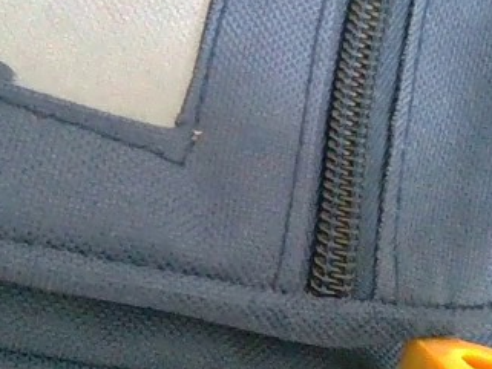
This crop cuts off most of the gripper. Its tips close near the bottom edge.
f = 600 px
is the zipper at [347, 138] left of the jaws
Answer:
no
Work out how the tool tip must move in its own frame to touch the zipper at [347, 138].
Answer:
2.3 cm right; 3.4 cm up; 1.3 cm forward
